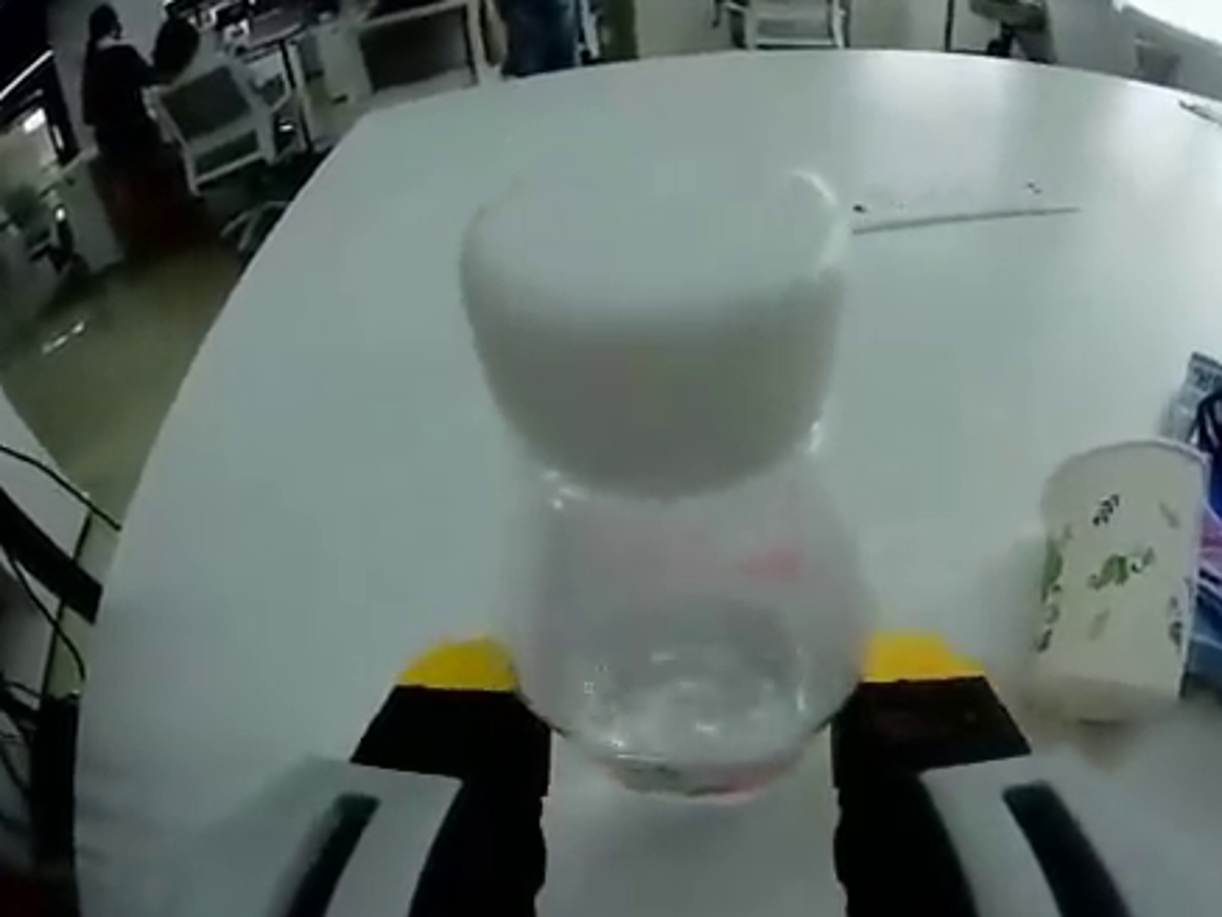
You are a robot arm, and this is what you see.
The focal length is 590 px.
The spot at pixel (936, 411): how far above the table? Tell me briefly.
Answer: Its height is 0.0 cm.
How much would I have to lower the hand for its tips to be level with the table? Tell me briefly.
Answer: The tips are 7.1 cm up.
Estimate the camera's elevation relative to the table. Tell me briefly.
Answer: The camera is at 19.2 cm.
